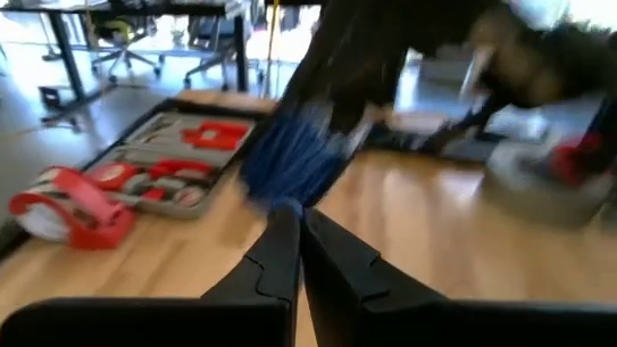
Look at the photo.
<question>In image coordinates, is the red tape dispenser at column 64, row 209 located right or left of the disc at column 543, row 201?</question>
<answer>Left.</answer>
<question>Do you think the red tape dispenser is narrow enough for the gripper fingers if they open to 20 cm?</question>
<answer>Yes.</answer>
